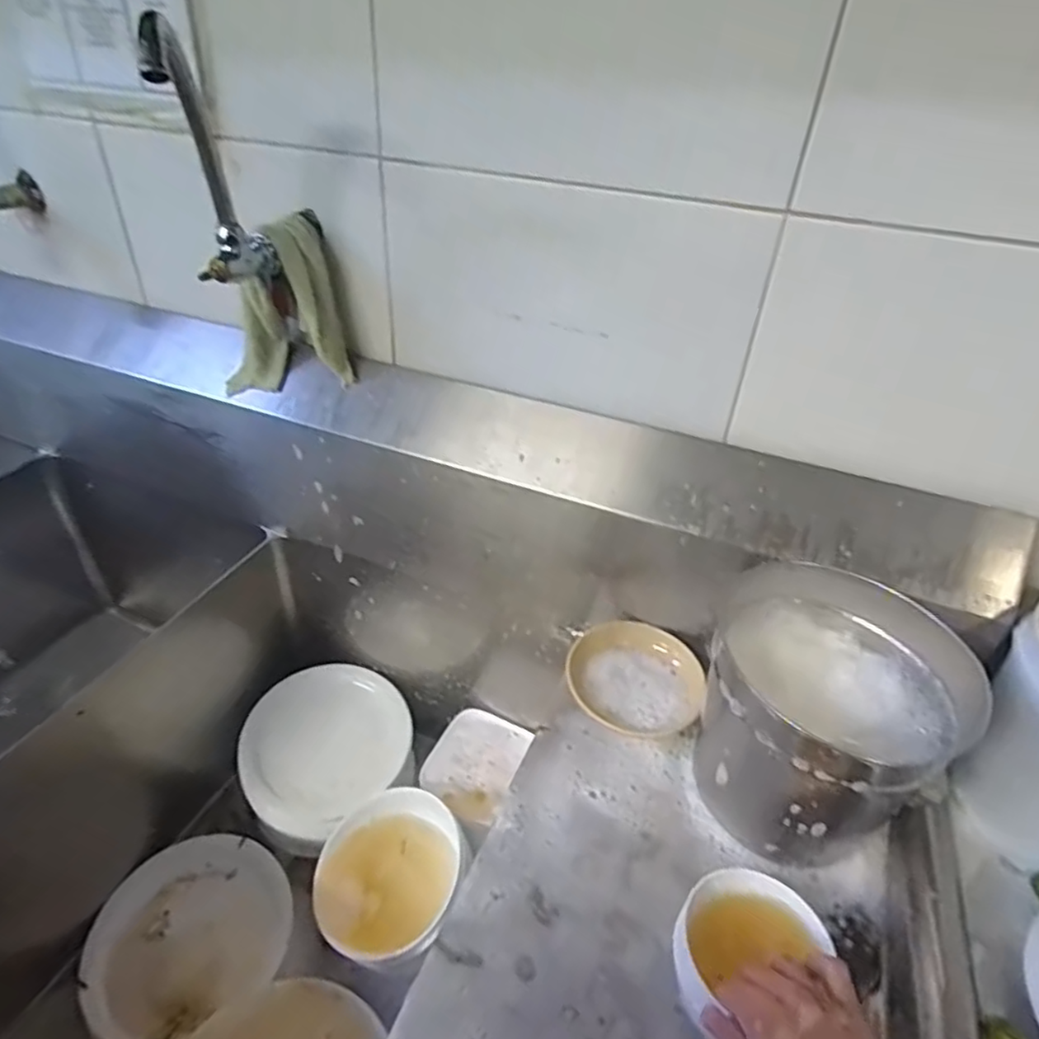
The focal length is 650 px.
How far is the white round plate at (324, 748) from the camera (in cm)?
89.1
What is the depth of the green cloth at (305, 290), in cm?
74.0
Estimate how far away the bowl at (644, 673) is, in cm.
69.2
